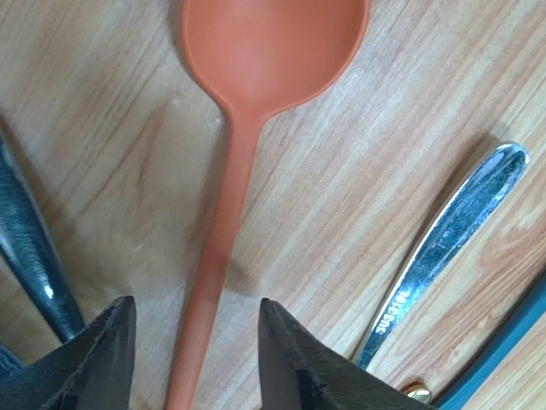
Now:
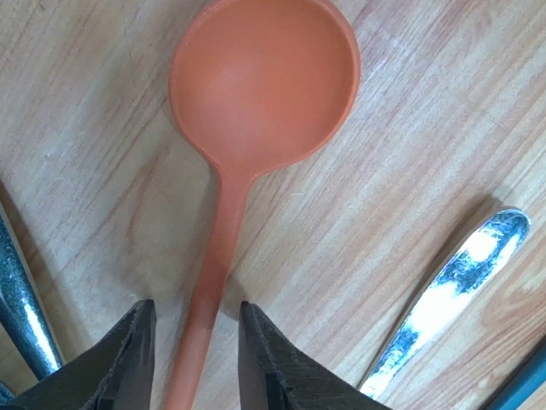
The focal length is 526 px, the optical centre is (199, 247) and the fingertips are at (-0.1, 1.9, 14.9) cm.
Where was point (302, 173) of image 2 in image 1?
[310, 114]
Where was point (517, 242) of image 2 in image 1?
[513, 180]
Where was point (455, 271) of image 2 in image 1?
[456, 212]
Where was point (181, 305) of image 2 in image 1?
[192, 256]
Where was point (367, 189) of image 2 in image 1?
[372, 130]
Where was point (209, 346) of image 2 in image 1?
[219, 299]
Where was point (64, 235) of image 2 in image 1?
[73, 186]
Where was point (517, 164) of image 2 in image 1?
[512, 101]
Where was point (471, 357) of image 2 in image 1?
[470, 299]
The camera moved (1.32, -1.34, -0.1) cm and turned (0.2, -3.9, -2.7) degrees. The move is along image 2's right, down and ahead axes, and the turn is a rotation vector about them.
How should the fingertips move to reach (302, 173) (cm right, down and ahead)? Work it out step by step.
Same point in image 1: (310, 114)
Lens distortion: small
Without the rotation = (310, 114) rotated by (-0.2, 3.9, 2.7) degrees = (354, 120)
Shift in y = 120 - 173 = -53 px
Pixels from centre = 120 - 247 = -127 px
Depth = (focal length × move down - pixels from centre × move ahead) / shift = (526 × (-1.34) - (-127) × (-0.1)) / (-53) = (-704.84 - 12.7) / (-53) = -717.54 / (-53) = 13.5 cm
Right of the camera = (x - centre x) × depth / focal length = (302 - 199) × 13.5 / 526 = 2.6 cm
Down from the camera = (y - centre y) × depth / focal length = (173 - 247) × 13.5 / 526 = -1.9 cm
From the fingertips = (right, down, depth) - fingertips = (2.6, -1.9, 13.5) - (-0.1, 1.9, 14.9) = (2.7, -3.8, -1.4) cm
Between the fingers? no
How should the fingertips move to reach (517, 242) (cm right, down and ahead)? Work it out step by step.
Same point in image 1: (513, 180)
Lens distortion: small
Without the rotation = (513, 180) rotated by (-0.2, 3.9, 2.7) degrees = (567, 195)
Shift in x = 567 - 517 = 50 px
Pixels from centre = 567 - 199 = 368 px
Depth = (focal length × move right - pixels from centre × move ahead) / shift = (526 × 1.32 - 368 × (-0.1)) / 50 = (694.32 - (-36.8)) / 50 = 731.12 / 50 = 14.6 cm
Right of the camera = (x - centre x) × depth / focal length = (517 - 199) × 14.6 / 526 = 8.8 cm
Down from the camera = (y - centre y) × depth / focal length = (242 - 247) × 14.6 / 526 = -0.1 cm
From the fingertips = (right, down, depth) - fingertips = (8.8, -0.1, 14.6) - (-0.1, 1.9, 14.9) = (8.9, -2.0, -0.3) cm
Between the fingers? no
